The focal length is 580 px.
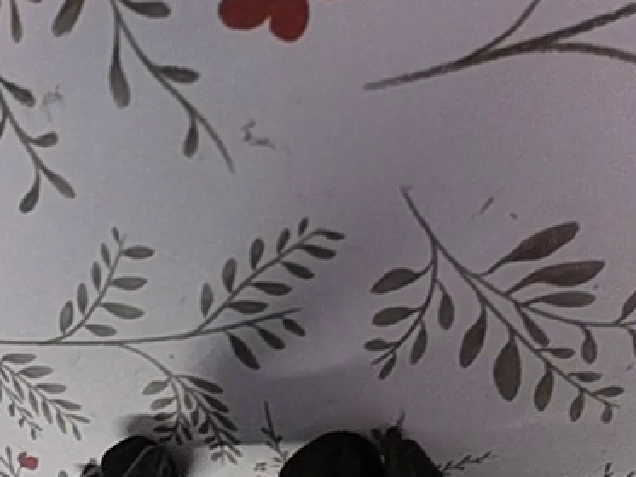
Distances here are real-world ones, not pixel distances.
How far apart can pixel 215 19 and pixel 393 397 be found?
0.07 metres

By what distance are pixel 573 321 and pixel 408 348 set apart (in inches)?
1.06

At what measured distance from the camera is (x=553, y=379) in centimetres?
9.0

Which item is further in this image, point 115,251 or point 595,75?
point 115,251

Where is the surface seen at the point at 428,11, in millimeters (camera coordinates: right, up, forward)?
(15, 31, 74)

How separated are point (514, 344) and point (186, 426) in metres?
0.06

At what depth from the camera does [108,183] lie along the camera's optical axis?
0.299ft

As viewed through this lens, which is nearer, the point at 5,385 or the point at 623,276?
the point at 623,276

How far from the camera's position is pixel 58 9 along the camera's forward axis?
82mm

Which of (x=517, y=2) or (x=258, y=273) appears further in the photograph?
(x=258, y=273)

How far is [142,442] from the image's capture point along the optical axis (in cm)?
10.8

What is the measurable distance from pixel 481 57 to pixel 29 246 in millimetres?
84

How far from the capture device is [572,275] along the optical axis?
8.3 cm

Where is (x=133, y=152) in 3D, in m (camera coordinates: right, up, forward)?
(-0.029, 0.013, 0.088)

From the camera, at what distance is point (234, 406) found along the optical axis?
0.335 feet

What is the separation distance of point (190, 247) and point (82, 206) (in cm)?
2.0

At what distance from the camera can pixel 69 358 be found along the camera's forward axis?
10.6 centimetres

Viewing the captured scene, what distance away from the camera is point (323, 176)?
0.09 metres

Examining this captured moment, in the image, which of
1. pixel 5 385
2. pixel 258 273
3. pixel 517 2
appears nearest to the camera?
pixel 517 2

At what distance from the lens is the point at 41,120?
89 mm

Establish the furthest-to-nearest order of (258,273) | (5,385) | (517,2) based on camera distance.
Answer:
(5,385)
(258,273)
(517,2)

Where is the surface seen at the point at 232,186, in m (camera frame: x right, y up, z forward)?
(-0.013, 0.008, 0.088)
